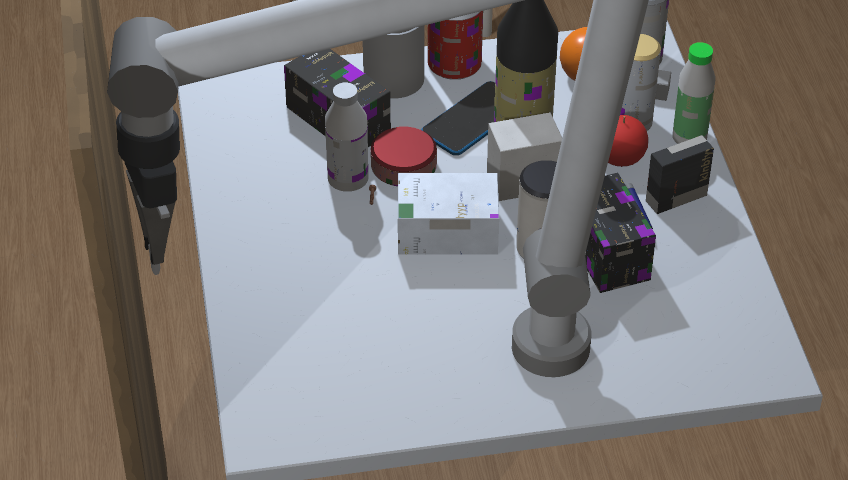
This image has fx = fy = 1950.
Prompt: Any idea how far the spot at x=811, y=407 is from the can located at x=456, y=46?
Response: Approximately 2.3 ft.

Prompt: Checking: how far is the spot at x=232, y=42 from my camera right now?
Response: Approximately 6.3 ft.

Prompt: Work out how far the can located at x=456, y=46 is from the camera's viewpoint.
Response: Approximately 8.5 ft.

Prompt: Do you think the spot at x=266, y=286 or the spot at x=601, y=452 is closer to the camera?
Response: The spot at x=266, y=286.

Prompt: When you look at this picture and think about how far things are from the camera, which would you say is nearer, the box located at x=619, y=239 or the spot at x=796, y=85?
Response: The box located at x=619, y=239.

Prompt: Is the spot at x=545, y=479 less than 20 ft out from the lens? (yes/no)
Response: Yes.

